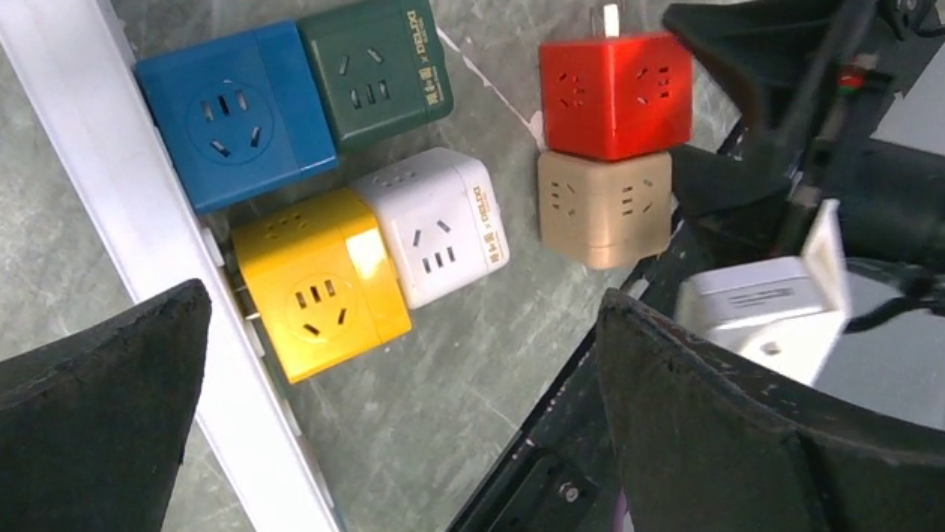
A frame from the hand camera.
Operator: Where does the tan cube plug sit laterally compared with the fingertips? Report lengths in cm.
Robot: 9.5 centimeters to the right
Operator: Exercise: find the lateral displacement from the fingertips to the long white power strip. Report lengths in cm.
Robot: 10.7 centimeters to the left
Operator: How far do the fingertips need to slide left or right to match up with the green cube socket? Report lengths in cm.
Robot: 1.9 centimeters to the left
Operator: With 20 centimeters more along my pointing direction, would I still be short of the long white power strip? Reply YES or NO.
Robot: NO
